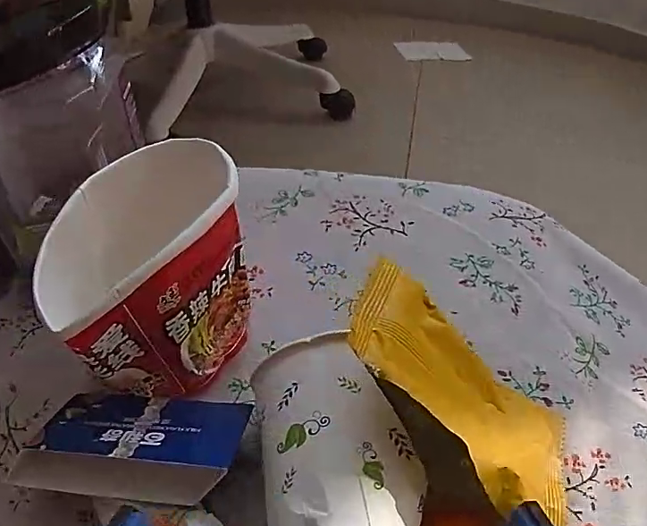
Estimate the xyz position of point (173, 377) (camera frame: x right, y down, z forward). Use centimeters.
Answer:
(-6.8, 5.0, 23.8)

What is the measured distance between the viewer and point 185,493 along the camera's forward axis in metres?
0.185

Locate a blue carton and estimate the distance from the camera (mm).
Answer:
(142, 447), 192 mm

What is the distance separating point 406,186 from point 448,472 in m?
0.240

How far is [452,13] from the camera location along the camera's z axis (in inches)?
58.07

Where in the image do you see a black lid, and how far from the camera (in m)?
(24, 62), 0.225 m

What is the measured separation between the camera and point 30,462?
191 mm

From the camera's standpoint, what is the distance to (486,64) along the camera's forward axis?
122.9cm

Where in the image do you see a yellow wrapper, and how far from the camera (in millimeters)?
(457,380), 201 millimeters

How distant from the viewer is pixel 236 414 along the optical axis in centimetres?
22.1

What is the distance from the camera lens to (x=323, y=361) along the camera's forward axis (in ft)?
0.675

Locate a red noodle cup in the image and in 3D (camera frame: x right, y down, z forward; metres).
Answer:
(142,282), at (-0.066, 0.005, 0.195)

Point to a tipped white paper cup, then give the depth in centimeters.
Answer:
(330, 452), 17.9 centimeters

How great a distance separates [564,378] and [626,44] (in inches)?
61.22

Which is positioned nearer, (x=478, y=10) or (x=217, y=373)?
(x=217, y=373)

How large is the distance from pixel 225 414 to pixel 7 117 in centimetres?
18.7

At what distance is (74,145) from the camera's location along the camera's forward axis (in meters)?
0.268

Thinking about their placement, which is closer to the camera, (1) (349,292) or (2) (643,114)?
(1) (349,292)

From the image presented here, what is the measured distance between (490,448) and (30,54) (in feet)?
0.859

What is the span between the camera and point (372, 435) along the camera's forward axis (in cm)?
18.2

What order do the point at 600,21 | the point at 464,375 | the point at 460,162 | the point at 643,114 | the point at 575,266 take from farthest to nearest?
the point at 600,21
the point at 643,114
the point at 460,162
the point at 575,266
the point at 464,375

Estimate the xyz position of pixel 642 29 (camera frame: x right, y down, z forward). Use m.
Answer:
(0.930, -0.754, 1.356)
